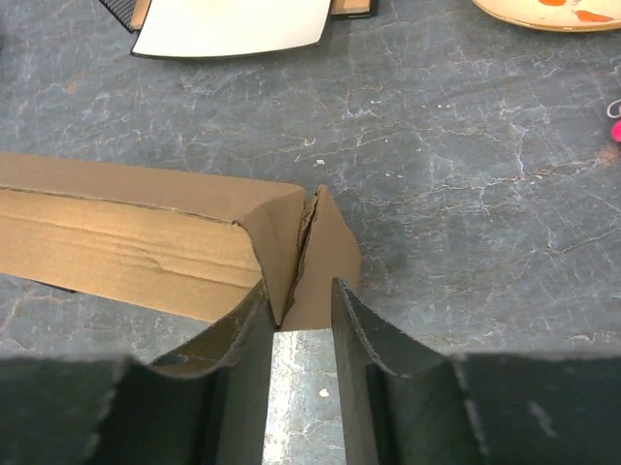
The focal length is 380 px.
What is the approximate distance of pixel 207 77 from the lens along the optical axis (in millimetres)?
414

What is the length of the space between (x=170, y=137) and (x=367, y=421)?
406 millimetres

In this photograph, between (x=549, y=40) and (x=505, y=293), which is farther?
(x=549, y=40)

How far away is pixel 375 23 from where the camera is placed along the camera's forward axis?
14.64 inches

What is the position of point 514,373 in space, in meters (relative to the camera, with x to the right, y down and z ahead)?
(0.018, 0.012, 0.033)

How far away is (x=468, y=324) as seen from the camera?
29.2 centimetres

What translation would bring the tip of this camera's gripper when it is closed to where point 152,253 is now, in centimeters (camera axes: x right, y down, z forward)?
(-6.7, -1.2, 1.8)

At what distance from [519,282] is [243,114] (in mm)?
298

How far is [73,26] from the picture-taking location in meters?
0.49

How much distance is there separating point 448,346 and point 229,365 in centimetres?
26.1

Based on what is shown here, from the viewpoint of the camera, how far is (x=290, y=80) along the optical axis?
15.12 inches

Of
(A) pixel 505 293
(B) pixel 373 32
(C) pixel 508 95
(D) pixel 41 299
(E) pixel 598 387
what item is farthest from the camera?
(D) pixel 41 299

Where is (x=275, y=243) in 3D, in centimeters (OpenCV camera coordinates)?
(-1.2, 0.4, 13.4)

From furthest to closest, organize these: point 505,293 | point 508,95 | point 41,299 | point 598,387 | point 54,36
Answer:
point 54,36 > point 41,299 > point 508,95 > point 505,293 > point 598,387

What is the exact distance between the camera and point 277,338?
1.082 ft

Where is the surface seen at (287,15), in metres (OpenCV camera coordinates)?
(-0.021, -0.211, 0.365)

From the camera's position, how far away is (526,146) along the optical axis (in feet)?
1.01

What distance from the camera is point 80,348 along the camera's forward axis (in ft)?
1.26

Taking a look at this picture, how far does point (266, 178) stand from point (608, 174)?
0.926ft

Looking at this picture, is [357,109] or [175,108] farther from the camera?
[175,108]

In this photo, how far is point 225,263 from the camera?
15.9 centimetres

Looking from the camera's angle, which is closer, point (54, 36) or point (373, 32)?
point (373, 32)

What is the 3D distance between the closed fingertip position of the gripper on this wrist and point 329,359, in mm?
186

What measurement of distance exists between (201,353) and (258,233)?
0.166ft

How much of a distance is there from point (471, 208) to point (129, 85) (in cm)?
40.1

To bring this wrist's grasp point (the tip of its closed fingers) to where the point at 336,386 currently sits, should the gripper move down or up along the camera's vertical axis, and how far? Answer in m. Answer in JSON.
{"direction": "down", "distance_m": 0.103}

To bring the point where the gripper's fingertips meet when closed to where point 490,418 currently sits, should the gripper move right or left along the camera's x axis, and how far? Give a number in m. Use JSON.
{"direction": "right", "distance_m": 0.017}
